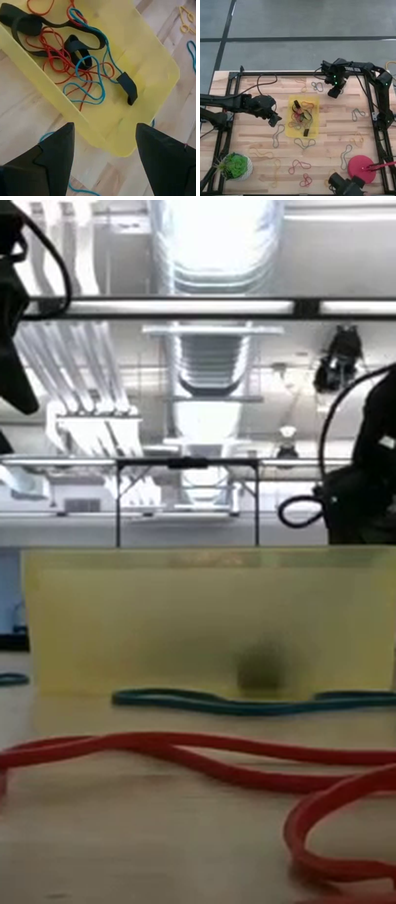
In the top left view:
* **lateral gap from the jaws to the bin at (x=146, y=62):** right by 9 cm
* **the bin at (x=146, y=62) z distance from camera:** 32 cm
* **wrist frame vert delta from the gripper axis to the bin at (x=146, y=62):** up by 1 cm
